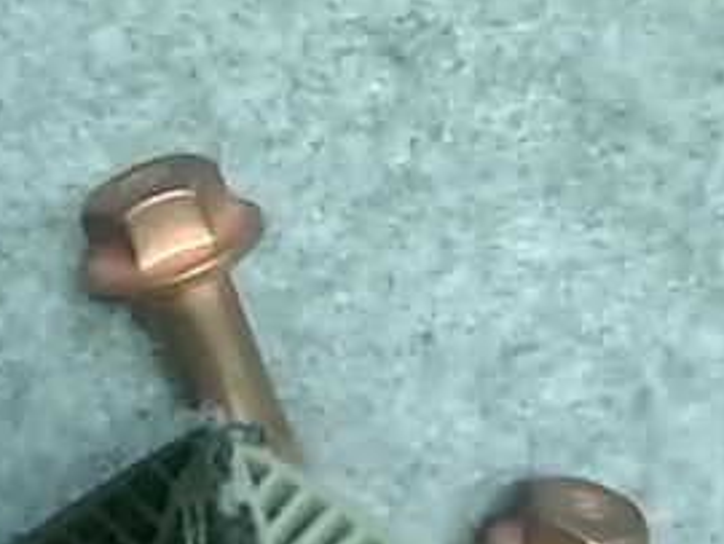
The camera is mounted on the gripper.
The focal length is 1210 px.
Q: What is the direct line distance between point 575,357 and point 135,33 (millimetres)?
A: 65 millimetres
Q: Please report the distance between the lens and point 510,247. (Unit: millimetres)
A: 144 millimetres
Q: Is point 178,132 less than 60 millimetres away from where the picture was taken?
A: No
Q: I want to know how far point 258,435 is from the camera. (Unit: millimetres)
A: 131 millimetres
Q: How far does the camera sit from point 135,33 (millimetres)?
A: 131 millimetres
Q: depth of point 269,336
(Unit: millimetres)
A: 142 millimetres
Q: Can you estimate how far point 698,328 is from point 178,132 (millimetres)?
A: 67 millimetres
